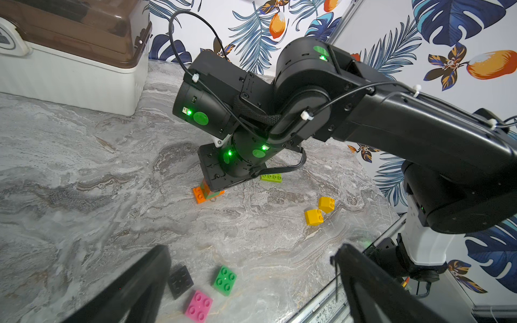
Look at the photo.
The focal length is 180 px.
Q: Along the horizontal axis, is the pink square brick at pixel (200, 305) to the left of the gripper? Reply YES or NO.
A: YES
Q: What's the sideways direction that gets the gripper clear of the green square brick at pixel (225, 280)?
A: right
